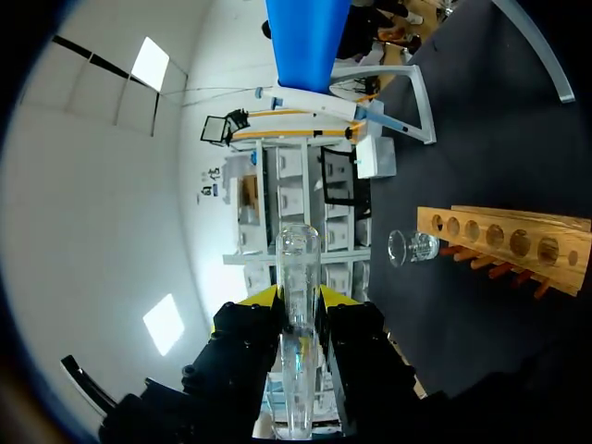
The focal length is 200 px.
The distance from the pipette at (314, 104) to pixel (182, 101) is 2.95 m.
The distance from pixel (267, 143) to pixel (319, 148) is 0.57 m.
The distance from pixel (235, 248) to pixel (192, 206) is 0.80 m.
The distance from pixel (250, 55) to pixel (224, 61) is 0.40 m.
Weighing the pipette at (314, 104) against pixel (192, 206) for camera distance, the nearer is the pipette at (314, 104).
